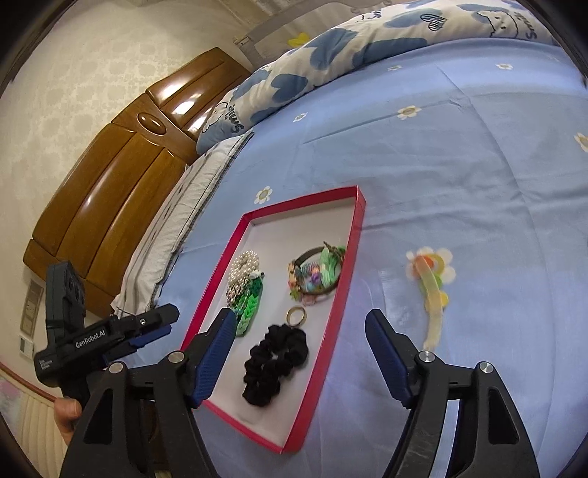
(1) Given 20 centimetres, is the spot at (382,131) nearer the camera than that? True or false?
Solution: False
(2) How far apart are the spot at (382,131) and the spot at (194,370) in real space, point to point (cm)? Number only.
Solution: 39.7
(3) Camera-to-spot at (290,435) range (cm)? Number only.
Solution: 13.3
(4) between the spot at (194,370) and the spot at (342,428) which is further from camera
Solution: spot at (342,428)
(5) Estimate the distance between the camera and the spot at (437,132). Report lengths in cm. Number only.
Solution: 24.9
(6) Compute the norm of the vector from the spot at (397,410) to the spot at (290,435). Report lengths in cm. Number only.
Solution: 8.3
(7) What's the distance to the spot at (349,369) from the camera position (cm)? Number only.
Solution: 16.9
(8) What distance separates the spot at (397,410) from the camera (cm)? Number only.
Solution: 12.6
